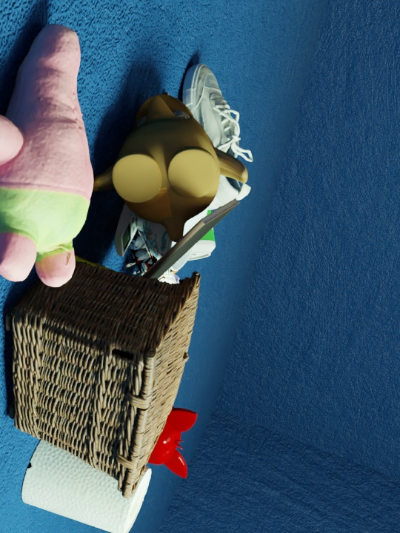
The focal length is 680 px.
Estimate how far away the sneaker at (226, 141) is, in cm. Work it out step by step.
Edges: (201, 63), (231, 200)
Actual size across the line of sight ~ 22.5 cm
Apparent size = sqrt((231 - 201)**2 + (200 - 63)**2) = 140 px
Depth = focal length * actual size / apparent size = 680 * 22.5 / 140 = 109.3 cm
